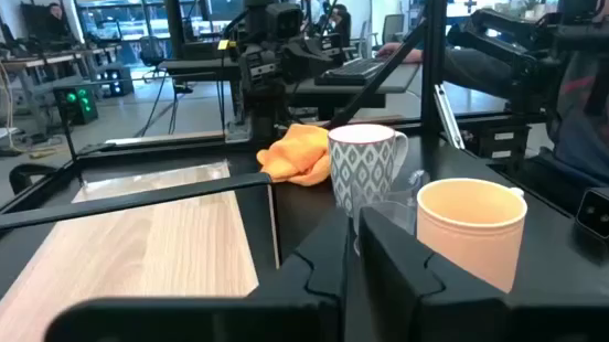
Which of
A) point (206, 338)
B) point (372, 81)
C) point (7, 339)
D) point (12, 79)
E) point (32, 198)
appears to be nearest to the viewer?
point (206, 338)

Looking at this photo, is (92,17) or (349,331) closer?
(349,331)

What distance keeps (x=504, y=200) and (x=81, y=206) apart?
11.91 inches

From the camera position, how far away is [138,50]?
16.109 ft

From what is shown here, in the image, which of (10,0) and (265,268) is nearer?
(265,268)

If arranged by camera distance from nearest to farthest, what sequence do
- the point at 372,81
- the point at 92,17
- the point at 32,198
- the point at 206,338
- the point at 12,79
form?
the point at 206,338 < the point at 32,198 < the point at 372,81 < the point at 12,79 < the point at 92,17

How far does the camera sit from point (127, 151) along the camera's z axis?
73.9 cm

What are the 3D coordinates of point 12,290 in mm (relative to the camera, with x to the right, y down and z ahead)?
(-243, 100, 308)

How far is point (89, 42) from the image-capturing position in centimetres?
471.3

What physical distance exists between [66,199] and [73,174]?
11.1cm

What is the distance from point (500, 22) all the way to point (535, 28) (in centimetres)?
11.8

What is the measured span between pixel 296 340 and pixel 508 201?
1.017 feet

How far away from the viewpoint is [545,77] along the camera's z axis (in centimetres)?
74.6

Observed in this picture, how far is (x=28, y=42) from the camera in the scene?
13.134 ft

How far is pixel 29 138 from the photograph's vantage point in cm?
390.5

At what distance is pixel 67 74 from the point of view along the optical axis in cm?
459.4

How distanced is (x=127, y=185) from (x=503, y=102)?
34.23 inches

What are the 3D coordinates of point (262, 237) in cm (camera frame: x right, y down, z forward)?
(-5.0, 7.9, 43.0)

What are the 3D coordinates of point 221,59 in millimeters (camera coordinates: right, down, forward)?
(-260, -352, 1125)

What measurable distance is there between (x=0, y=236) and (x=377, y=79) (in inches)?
26.05

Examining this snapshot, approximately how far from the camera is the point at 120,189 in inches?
19.38

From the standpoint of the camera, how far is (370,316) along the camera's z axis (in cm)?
29.6
